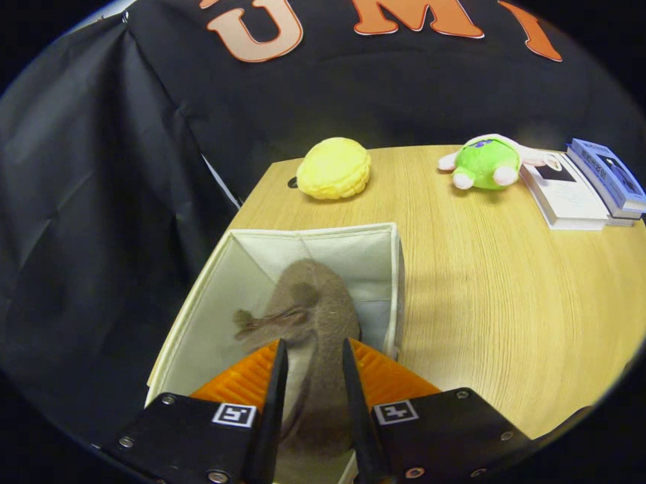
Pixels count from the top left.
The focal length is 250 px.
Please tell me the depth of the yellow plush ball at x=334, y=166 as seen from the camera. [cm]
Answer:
approximately 46.4 cm
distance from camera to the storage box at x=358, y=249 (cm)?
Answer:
approximately 24.2 cm
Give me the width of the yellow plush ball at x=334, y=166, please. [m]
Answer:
approximately 0.149 m
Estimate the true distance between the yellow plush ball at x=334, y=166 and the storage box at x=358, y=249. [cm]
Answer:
approximately 28.4 cm
